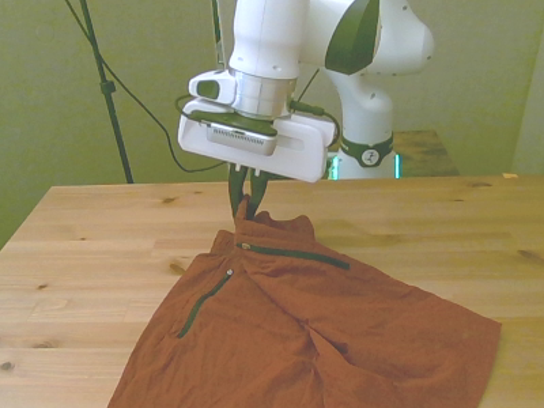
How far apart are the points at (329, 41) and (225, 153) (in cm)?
19.6
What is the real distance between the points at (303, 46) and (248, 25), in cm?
10.4
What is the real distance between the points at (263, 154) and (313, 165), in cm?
6.8
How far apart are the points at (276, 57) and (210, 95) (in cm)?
9.9
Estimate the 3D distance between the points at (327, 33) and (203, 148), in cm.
21.8
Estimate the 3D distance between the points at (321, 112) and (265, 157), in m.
0.093
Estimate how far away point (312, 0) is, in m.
0.670
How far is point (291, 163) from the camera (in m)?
0.690
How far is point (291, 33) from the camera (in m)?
0.611
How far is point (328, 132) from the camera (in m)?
0.675
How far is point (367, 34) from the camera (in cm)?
66.8
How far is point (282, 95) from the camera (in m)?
0.648
